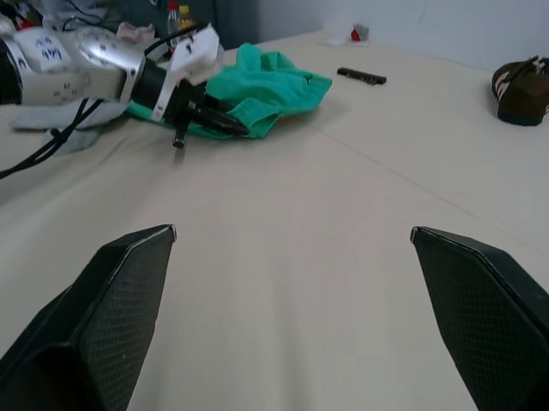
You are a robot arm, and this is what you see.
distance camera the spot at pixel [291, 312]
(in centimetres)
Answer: 22.7 cm.
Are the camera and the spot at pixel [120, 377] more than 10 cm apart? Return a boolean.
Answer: False
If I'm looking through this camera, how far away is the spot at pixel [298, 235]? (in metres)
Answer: 0.285 m.
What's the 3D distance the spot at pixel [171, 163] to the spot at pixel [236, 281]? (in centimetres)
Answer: 21.0 cm.
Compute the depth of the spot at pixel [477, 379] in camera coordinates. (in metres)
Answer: 0.070 m.
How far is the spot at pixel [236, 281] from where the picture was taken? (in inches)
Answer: 9.9 in.
